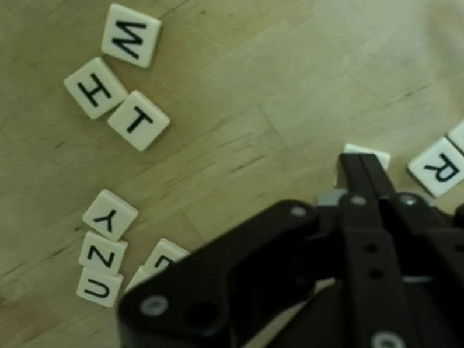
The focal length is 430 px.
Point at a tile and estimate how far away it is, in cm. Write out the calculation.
Location: (139, 121)
Opposite edges: (121, 105), (156, 137)
Apparent size = √((156 − 121)² + (137 − 105)²) = 47 px
True size ≈ 1.9 cm
Distance from the camera = focal length × true size / apparent size = 430 × 1.9 / 47 = 17.4 cm
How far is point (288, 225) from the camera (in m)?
0.113
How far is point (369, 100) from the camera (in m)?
0.165
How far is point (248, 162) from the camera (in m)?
0.178
